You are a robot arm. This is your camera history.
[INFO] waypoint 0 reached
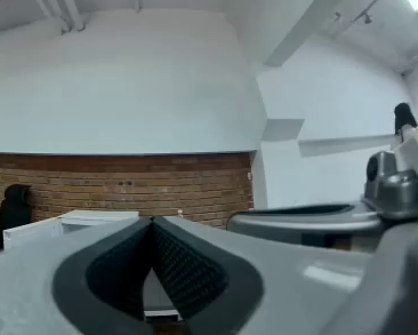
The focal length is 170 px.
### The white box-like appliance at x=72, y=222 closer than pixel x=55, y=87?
yes

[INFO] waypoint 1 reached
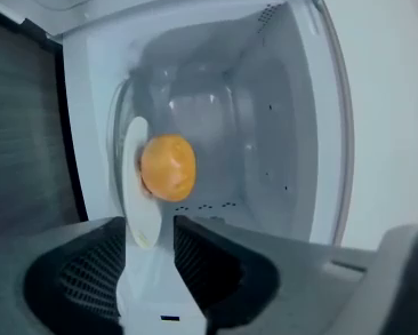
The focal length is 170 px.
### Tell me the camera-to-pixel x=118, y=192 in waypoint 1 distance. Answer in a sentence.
From the lens, pixel x=118, y=192 in waypoint 1 is about 15.0 cm away.

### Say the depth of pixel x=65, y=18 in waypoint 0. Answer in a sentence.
The depth of pixel x=65, y=18 in waypoint 0 is 89.5 cm.

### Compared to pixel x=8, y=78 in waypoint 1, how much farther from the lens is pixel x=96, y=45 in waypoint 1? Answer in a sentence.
The depth of pixel x=96, y=45 in waypoint 1 exceeds that of pixel x=8, y=78 in waypoint 1 by 4.2 cm.

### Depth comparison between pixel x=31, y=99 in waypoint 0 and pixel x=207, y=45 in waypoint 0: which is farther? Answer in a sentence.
When pixel x=31, y=99 in waypoint 0 and pixel x=207, y=45 in waypoint 0 are compared by camera distance, the farther is pixel x=207, y=45 in waypoint 0.

